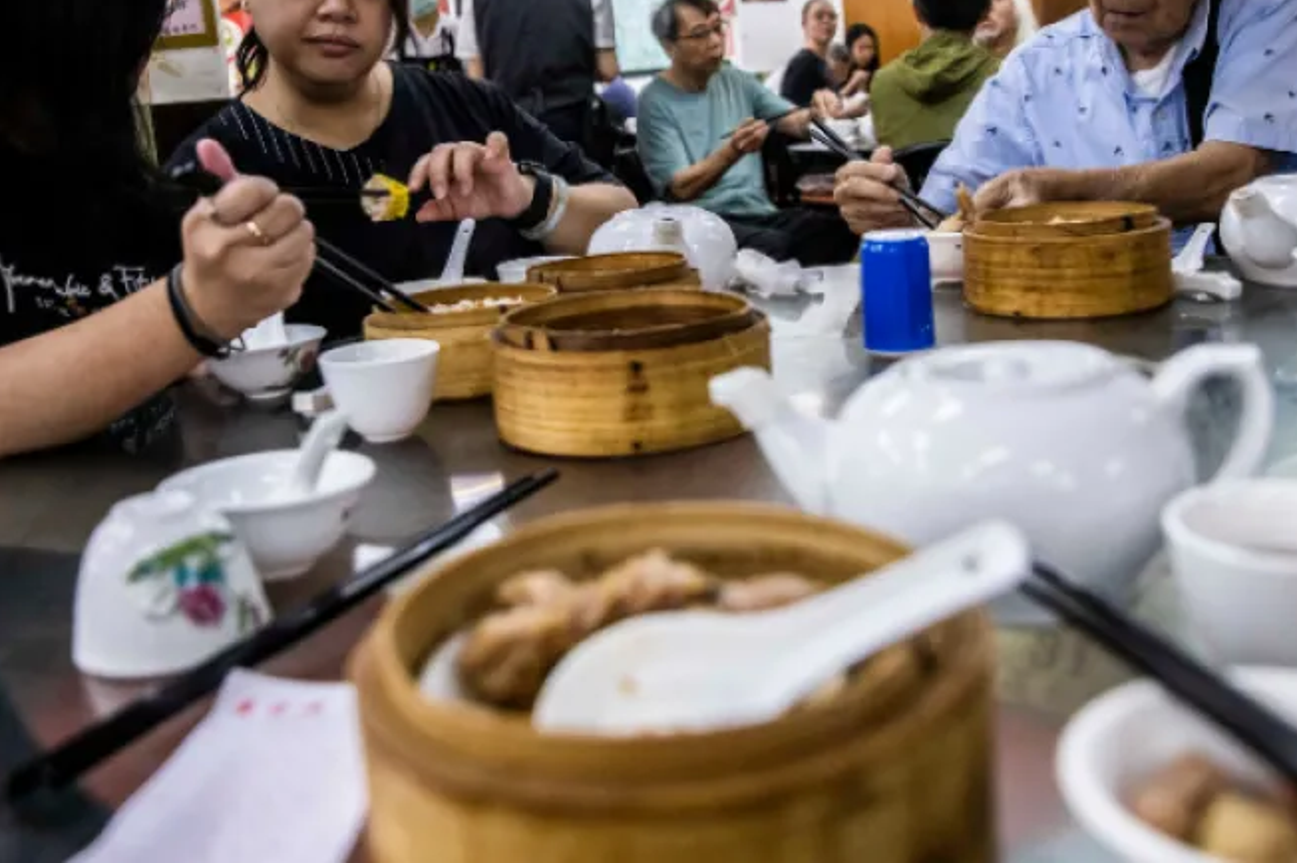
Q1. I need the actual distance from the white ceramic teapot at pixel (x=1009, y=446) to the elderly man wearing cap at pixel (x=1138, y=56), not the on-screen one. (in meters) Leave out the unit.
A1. 1.237

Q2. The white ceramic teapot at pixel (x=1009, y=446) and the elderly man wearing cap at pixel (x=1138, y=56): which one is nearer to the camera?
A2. white ceramic teapot

